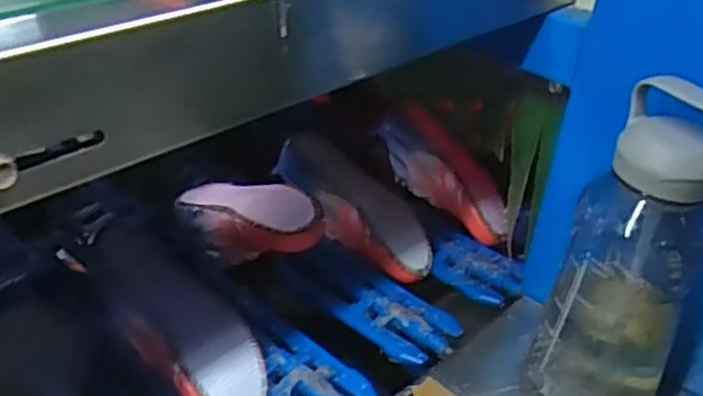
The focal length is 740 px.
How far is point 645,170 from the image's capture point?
0.572m

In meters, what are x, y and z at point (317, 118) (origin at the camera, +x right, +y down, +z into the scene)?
(-0.051, -0.119, 1.100)

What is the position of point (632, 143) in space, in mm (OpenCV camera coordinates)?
(219, -43, 578)

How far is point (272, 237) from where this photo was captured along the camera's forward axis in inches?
29.67

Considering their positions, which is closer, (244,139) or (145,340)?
(145,340)

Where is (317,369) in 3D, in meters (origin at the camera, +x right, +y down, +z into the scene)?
(-0.034, 0.173, 0.746)

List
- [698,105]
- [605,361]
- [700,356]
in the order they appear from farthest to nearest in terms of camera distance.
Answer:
1. [700,356]
2. [605,361]
3. [698,105]

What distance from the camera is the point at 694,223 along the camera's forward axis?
575 mm

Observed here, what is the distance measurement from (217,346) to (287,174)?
32.6cm

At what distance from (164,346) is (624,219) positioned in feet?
1.401

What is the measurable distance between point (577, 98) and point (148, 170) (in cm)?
62.5

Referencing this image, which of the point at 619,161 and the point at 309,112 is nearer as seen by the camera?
the point at 619,161

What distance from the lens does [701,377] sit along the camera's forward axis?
723 mm

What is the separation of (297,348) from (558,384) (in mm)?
264

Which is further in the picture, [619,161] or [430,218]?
[430,218]

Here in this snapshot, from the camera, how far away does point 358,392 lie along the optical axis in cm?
73.4

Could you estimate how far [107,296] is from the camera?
74.1 centimetres

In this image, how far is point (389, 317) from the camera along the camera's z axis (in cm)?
81.5

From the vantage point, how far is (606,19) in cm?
65.7

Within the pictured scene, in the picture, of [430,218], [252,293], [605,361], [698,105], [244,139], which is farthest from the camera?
[244,139]

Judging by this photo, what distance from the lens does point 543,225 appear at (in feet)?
2.551

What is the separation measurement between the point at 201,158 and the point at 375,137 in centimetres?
25.8

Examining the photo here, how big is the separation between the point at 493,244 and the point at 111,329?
48.6 cm
